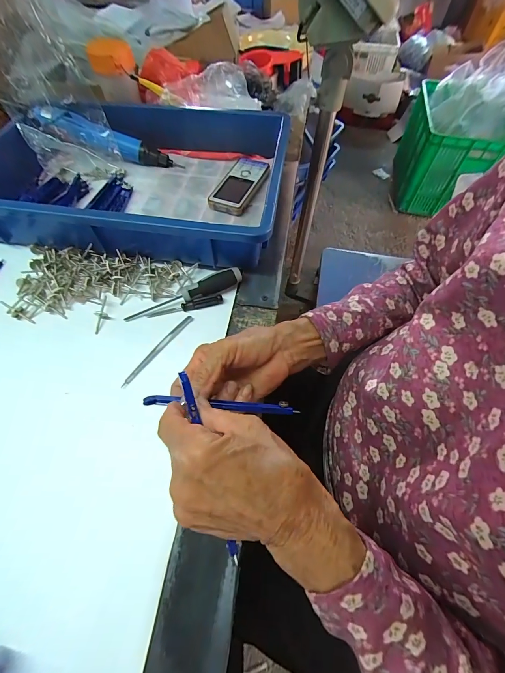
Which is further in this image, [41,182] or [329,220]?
[329,220]

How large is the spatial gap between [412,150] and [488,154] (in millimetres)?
308

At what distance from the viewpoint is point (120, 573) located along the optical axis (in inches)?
10.18

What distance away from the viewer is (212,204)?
45.0 centimetres

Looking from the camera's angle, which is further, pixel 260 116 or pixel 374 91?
pixel 374 91

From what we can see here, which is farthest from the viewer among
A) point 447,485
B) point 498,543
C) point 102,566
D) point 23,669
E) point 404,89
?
point 404,89

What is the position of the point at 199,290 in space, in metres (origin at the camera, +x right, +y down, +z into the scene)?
(-0.066, -0.056, 0.366)

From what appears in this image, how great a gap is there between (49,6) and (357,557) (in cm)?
105.3

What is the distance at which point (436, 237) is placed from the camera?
0.284 metres

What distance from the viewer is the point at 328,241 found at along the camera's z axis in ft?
4.737

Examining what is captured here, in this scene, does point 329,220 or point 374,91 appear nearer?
point 329,220

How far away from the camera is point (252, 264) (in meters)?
0.397

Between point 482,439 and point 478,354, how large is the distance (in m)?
0.053

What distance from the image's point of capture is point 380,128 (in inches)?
86.94

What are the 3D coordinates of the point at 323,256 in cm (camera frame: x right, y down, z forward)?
(28.4, -32.1, 119.4)

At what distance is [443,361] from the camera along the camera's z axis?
21.1 cm

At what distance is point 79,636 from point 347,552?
0.720ft

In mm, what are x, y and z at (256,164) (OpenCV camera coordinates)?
(7, -287, 499)

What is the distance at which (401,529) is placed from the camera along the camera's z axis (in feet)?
0.684

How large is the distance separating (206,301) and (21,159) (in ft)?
1.384

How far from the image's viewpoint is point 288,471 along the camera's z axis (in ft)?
0.527

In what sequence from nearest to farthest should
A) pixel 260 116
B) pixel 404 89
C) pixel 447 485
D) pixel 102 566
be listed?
1. pixel 447 485
2. pixel 102 566
3. pixel 260 116
4. pixel 404 89

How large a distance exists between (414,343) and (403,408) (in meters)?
0.050
